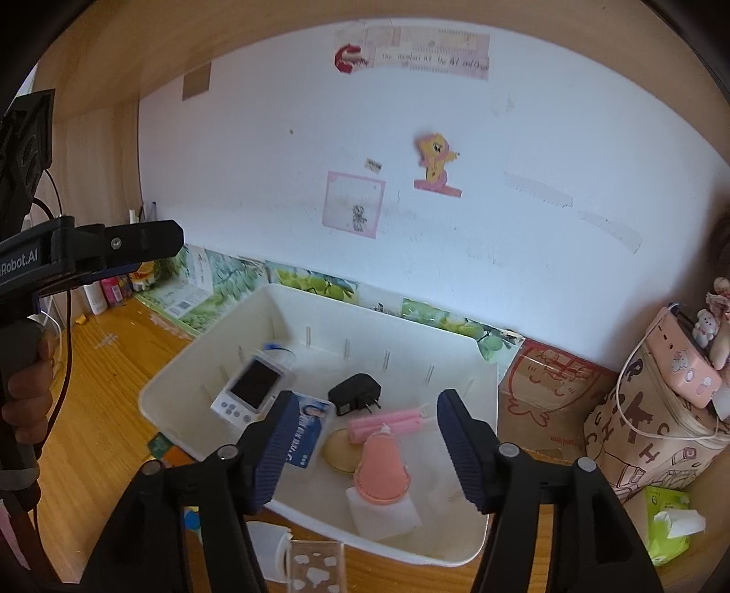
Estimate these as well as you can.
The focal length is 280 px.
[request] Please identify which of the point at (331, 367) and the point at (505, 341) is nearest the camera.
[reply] the point at (505, 341)
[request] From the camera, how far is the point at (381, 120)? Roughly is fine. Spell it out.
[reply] twenty-four centimetres
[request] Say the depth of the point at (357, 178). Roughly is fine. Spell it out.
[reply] twenty-eight centimetres
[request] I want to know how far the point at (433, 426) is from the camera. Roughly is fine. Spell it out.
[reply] thirty-one centimetres
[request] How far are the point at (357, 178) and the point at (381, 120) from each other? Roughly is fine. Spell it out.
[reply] seven centimetres
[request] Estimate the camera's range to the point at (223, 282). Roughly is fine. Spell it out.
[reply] forty-six centimetres
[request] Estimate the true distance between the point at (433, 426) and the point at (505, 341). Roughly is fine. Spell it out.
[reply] thirteen centimetres
